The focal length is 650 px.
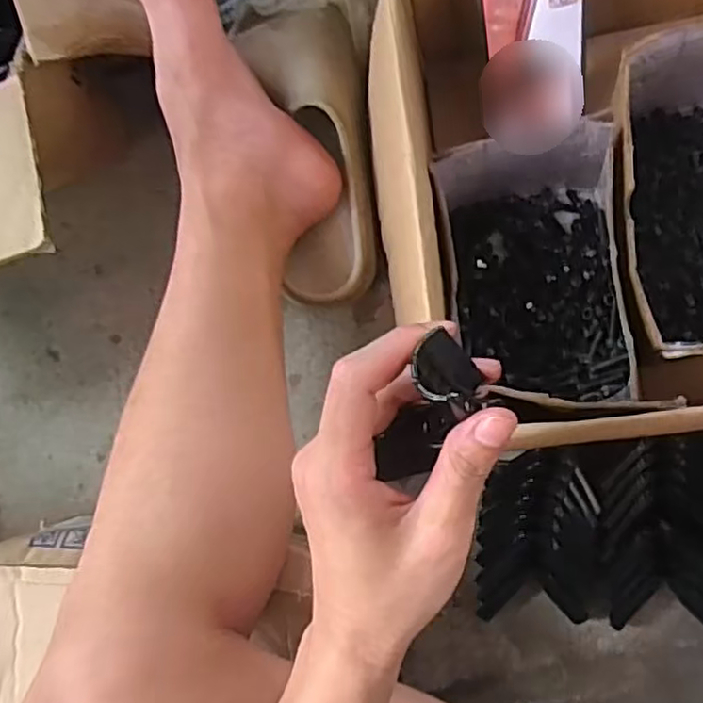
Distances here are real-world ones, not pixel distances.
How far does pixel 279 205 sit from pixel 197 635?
0.299 meters

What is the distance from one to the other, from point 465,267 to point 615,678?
0.359m

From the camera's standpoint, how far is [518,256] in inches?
20.36

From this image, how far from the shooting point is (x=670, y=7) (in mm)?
522

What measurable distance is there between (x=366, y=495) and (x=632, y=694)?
0.389m

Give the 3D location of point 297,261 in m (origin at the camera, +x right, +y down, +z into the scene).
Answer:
(-0.040, -0.069, 0.544)

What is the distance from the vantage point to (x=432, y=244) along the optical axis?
0.429 meters

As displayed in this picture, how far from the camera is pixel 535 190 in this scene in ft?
1.722

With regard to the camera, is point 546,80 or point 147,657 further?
point 546,80

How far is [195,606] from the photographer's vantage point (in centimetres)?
36.5

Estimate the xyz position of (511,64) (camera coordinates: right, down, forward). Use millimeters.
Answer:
(116, -201, 479)

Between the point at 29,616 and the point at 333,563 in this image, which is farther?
the point at 29,616

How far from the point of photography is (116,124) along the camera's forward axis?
0.629 meters

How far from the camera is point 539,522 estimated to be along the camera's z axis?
0.452 m

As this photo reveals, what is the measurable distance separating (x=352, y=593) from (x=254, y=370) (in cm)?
20.5

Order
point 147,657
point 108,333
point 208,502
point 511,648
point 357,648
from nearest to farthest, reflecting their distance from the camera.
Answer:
point 357,648 → point 147,657 → point 208,502 → point 511,648 → point 108,333

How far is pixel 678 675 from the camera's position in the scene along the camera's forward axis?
47.3cm

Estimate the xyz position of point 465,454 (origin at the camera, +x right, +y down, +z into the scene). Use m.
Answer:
(0.045, 0.041, 0.247)

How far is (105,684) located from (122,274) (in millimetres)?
390

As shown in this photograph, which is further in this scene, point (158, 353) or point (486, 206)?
point (486, 206)

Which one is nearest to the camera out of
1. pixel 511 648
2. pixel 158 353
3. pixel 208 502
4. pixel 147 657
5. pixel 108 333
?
pixel 147 657

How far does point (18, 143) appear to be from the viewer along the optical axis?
0.470 metres

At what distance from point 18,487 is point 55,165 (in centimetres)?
28.1
